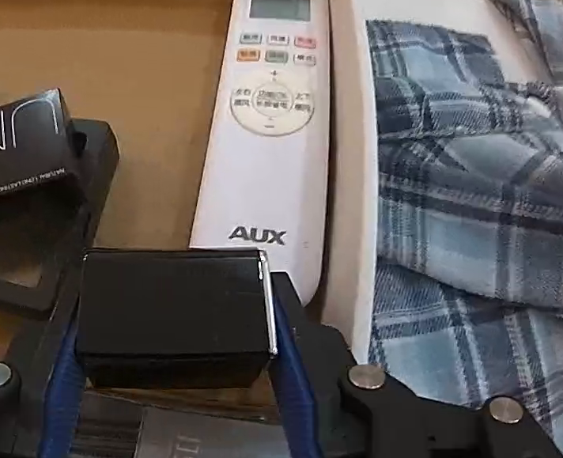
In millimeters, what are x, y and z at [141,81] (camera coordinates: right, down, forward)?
(-56, -60, 184)

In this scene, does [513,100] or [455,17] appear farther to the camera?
[455,17]

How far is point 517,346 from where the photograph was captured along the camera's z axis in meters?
0.155

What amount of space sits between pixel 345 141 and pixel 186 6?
11.0 cm

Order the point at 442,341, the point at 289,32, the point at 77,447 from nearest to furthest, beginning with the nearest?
the point at 77,447 → the point at 442,341 → the point at 289,32

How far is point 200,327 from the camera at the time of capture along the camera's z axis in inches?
3.84

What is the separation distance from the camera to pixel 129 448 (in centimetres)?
13.2

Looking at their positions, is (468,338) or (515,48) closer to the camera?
(468,338)

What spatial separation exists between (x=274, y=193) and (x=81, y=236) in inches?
2.43

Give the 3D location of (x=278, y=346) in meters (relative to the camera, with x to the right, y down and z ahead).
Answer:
(0.000, 0.025, 0.101)

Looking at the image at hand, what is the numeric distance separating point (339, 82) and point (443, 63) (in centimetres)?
7.0

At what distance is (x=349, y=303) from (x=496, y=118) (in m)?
0.108

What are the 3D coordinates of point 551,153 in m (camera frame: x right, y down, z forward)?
(0.104, -0.024, 0.163)

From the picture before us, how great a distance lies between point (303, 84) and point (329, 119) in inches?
0.66

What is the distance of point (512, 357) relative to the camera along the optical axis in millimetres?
153

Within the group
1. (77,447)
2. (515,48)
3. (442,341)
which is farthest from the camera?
(515,48)

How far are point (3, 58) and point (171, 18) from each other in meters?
0.081

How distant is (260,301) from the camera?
103 mm

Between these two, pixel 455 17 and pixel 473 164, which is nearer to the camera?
pixel 473 164

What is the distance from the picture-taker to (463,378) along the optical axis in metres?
0.149

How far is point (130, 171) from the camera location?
16.7 centimetres

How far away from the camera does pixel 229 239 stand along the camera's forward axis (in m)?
0.144

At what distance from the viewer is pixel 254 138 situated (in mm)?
158
